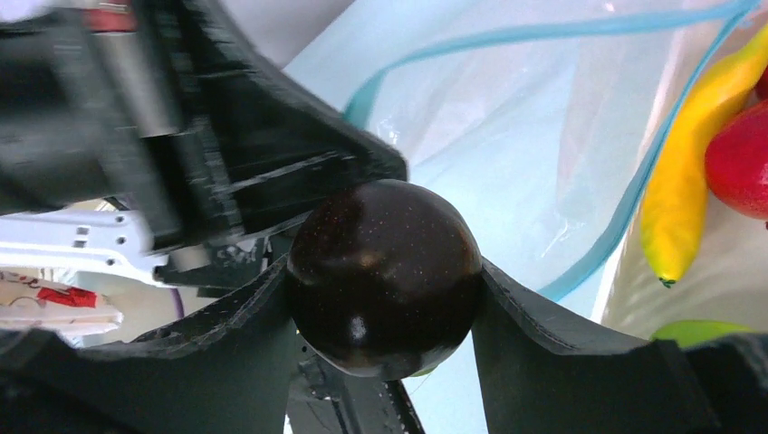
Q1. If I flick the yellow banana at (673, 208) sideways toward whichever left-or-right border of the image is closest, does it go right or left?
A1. Right.

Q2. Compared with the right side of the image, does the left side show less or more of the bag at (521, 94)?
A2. Less.

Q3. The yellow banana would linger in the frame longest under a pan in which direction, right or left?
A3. Right.

